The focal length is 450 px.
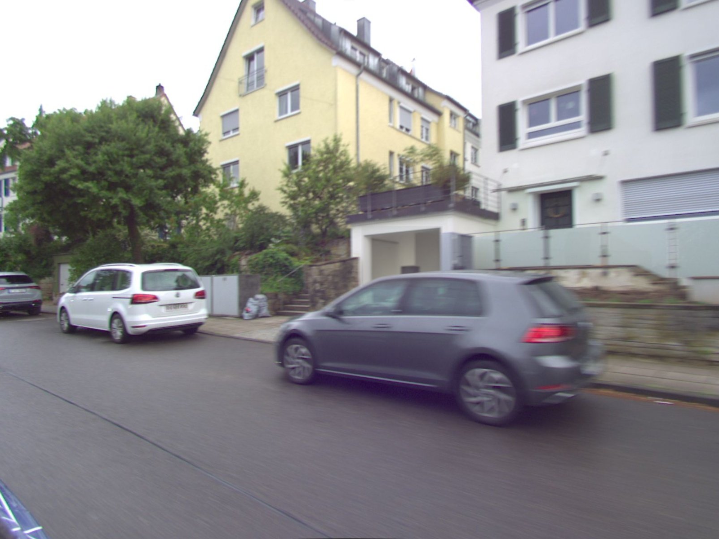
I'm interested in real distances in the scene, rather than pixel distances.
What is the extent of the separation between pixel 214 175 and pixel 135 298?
498 inches

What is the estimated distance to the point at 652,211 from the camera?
11.6m

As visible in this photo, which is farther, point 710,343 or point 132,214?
point 132,214

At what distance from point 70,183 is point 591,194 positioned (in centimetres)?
1818

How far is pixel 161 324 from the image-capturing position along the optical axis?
934cm

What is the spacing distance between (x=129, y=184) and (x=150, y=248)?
5.53 m

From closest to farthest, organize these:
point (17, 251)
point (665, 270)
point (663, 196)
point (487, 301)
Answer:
point (487, 301) < point (665, 270) < point (663, 196) < point (17, 251)

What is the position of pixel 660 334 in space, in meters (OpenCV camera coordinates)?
(4.38, 0.92, 6.61)

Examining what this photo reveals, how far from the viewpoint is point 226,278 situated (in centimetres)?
1359

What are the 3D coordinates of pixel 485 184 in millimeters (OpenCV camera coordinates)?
(4012, -2656, 14420)

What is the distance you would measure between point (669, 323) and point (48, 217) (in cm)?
2259

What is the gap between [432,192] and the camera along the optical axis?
12.5 metres

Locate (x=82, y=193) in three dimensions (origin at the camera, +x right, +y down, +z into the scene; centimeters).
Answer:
(-1092, -290, 1745)

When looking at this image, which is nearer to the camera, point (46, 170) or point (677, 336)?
point (677, 336)

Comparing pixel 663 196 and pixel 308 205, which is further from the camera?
pixel 308 205

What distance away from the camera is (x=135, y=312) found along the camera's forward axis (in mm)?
9156

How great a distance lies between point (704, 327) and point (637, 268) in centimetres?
336

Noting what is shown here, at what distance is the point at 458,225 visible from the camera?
12387mm

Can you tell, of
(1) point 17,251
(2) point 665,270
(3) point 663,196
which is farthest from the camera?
(1) point 17,251

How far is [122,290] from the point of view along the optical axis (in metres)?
9.46

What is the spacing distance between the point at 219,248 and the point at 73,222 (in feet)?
27.1

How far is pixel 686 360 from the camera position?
252 inches

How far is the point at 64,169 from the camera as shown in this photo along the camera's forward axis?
16562 millimetres
